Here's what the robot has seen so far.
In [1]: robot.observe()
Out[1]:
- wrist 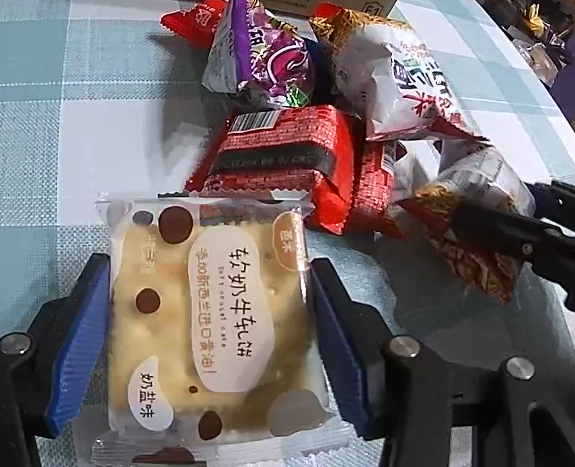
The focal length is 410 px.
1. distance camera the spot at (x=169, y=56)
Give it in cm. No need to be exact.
22 centimeters
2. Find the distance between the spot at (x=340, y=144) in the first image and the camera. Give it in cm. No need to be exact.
17 centimeters
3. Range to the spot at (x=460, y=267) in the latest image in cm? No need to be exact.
20 centimeters
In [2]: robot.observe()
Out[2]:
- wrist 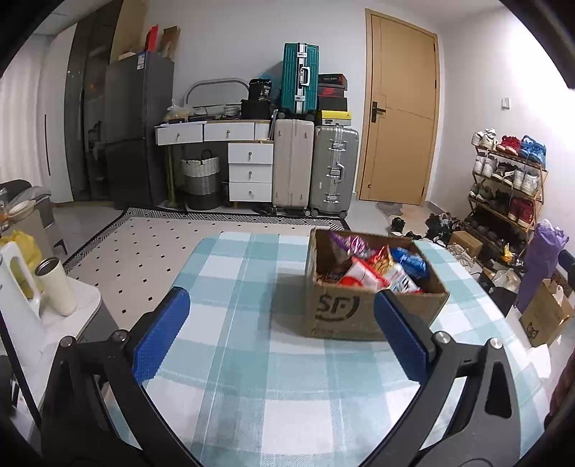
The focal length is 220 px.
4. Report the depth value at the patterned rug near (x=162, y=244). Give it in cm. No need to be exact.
130 centimeters
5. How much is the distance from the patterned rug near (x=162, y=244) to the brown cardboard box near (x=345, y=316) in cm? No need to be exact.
135 centimeters
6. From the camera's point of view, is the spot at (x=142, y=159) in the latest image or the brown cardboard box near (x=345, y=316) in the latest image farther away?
The spot at (x=142, y=159) in the latest image
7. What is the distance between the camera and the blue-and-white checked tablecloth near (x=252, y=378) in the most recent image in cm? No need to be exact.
23 centimeters
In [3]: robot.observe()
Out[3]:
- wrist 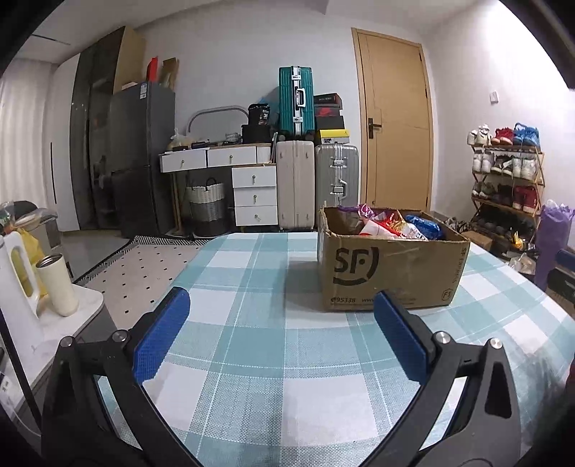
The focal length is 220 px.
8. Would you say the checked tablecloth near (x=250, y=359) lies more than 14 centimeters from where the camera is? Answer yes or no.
Yes
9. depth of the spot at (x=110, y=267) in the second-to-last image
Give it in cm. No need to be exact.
102 centimeters
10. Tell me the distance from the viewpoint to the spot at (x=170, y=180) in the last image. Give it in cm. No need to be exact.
189 centimeters
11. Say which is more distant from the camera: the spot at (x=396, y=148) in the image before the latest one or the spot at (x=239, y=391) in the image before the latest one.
The spot at (x=396, y=148) in the image before the latest one
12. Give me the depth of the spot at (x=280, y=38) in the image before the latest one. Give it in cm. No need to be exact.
154 centimeters
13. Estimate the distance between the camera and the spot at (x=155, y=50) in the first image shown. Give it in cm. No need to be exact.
22 centimeters
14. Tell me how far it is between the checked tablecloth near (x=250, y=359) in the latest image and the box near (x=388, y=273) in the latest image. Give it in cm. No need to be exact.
18 centimeters
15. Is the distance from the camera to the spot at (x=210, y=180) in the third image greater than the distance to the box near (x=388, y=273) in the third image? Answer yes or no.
Yes
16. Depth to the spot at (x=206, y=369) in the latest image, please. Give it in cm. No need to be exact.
18 centimeters
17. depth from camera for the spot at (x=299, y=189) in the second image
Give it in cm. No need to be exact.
174 centimeters
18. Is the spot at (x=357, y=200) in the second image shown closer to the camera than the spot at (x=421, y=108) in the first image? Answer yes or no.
No
